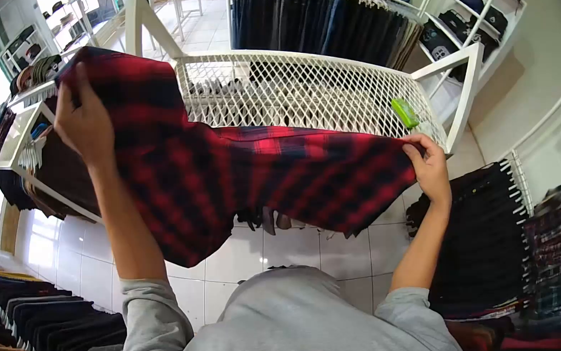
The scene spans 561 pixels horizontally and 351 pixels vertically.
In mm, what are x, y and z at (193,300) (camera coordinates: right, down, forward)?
(-585, 843, 1232)

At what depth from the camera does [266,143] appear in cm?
31.7

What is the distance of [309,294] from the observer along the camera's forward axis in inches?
12.89

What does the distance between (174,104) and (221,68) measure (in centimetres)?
47.5

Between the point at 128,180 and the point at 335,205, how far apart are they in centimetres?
51.1

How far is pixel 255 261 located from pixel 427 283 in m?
1.275

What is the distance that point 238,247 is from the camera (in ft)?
4.688

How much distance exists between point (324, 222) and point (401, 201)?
4.365 ft

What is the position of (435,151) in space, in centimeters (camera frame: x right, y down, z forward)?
(26.9, -4.1, 31.2)

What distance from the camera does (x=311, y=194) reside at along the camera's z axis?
623mm

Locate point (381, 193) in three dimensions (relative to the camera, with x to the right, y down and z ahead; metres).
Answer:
(0.243, 0.044, 0.489)

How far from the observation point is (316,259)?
1456mm

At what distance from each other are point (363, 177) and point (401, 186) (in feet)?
0.331

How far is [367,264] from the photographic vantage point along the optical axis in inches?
57.85

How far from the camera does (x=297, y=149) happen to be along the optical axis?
13.08 inches

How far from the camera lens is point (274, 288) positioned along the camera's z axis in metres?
0.367

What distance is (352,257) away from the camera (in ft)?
4.895
